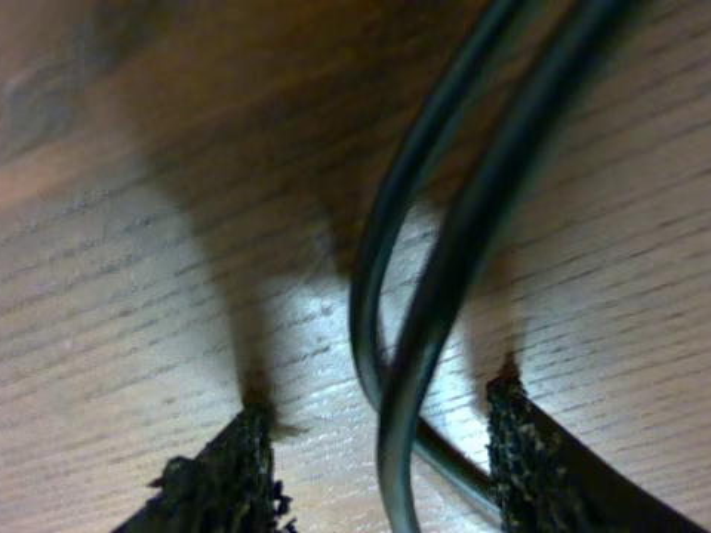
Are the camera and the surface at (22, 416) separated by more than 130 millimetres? No.
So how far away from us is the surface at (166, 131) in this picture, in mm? It's roughly 62 millimetres from the lens.
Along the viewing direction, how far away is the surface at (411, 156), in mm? Roughly 63 millimetres from the viewpoint.
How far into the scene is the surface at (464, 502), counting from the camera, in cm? I'd estimate 11.7 centimetres.
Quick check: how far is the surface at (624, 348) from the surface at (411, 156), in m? Estimated: 0.056 metres.
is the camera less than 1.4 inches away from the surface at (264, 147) No.
